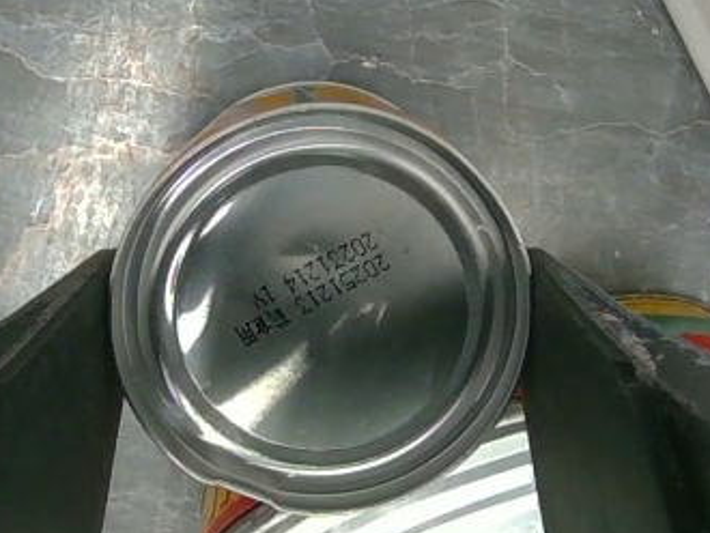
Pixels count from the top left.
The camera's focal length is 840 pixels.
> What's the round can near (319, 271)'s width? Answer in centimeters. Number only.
6
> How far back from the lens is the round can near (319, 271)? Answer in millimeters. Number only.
127
